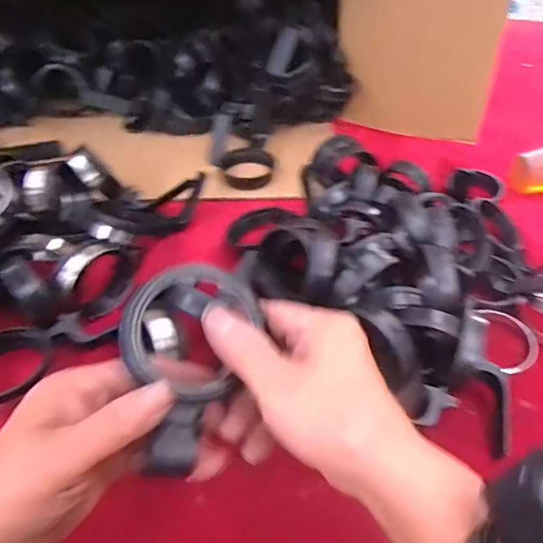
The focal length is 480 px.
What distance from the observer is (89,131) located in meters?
0.735

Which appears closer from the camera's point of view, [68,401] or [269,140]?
[68,401]

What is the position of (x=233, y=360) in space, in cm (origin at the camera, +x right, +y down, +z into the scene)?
(-1.7, 4.2, 23.8)

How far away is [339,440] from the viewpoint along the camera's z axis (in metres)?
0.202

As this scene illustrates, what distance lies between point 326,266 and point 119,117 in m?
0.497

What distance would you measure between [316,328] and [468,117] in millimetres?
552

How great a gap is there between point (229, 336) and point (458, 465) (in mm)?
121

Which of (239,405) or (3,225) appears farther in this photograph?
(3,225)

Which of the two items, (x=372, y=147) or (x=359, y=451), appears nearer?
(x=359, y=451)

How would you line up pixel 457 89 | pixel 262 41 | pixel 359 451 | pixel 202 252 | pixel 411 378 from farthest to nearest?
pixel 262 41, pixel 457 89, pixel 202 252, pixel 411 378, pixel 359 451

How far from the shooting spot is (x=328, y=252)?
41.0 cm

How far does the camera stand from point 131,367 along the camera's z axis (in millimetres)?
260

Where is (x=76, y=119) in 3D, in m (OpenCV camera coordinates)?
(-0.280, -0.226, 0.759)

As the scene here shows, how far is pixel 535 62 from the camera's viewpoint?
974 millimetres

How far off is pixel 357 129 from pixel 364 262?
0.391 meters

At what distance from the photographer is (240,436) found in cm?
25.0

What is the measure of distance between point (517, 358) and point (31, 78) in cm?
76.4

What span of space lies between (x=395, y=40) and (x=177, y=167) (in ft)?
1.145

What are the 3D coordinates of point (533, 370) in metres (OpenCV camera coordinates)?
(0.239, 0.090, 0.408)

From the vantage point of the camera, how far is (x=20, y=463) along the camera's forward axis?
0.227 m

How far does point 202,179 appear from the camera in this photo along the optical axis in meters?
0.579

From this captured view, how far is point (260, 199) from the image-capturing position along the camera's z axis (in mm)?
608

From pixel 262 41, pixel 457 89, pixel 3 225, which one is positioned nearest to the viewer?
pixel 3 225
